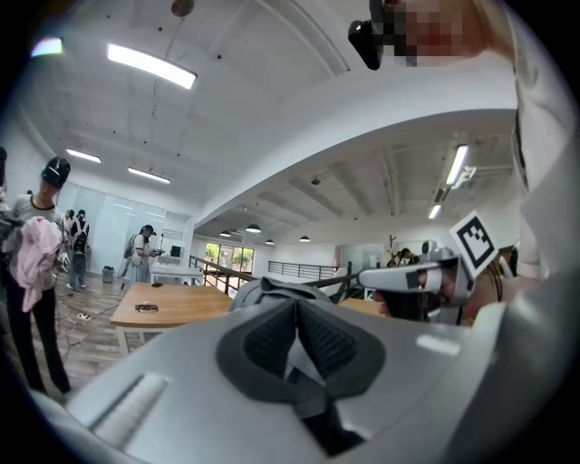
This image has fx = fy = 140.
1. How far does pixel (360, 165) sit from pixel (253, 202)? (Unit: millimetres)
approx. 3964 millimetres
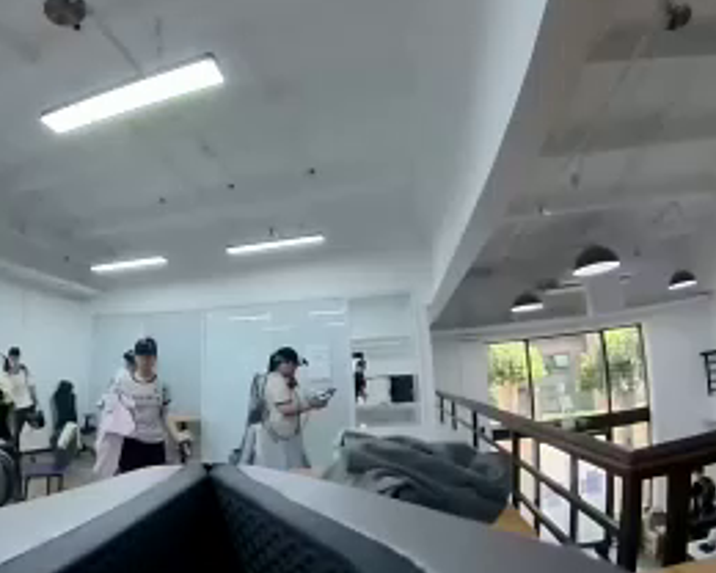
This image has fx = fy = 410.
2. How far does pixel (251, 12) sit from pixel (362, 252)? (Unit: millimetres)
approx. 4010 millimetres
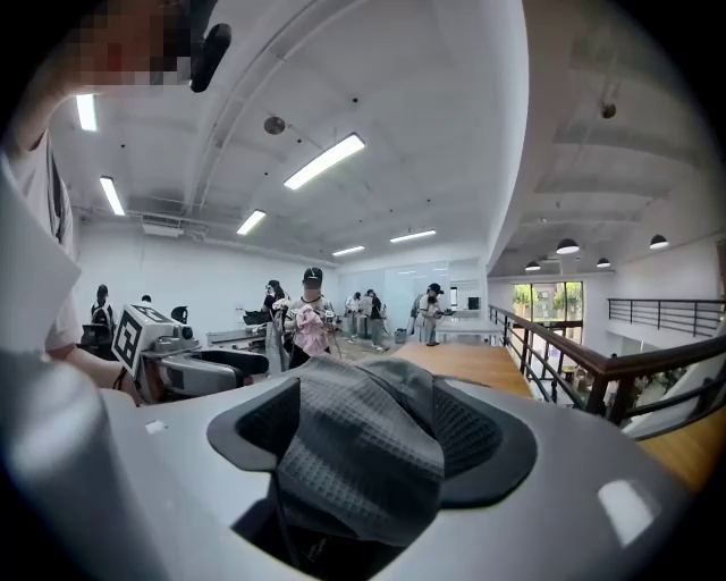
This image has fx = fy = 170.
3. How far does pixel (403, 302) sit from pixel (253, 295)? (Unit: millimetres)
approx. 4564 millimetres
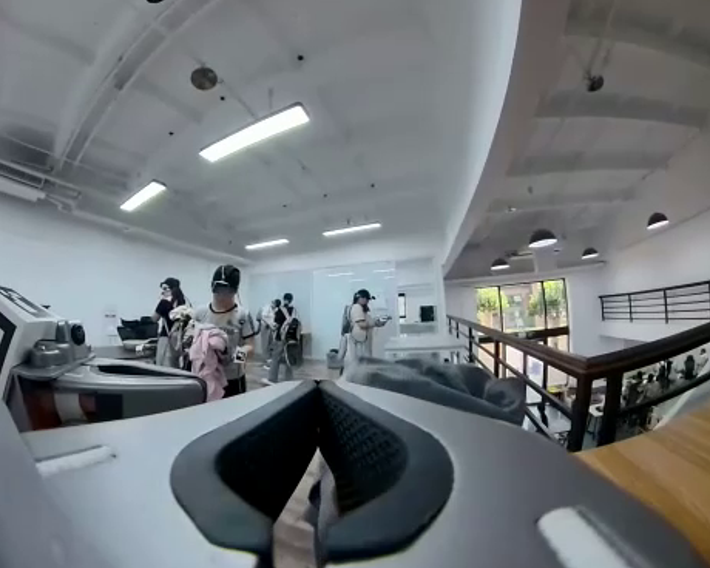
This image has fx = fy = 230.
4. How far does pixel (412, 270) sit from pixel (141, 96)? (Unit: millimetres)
approx. 6176 millimetres
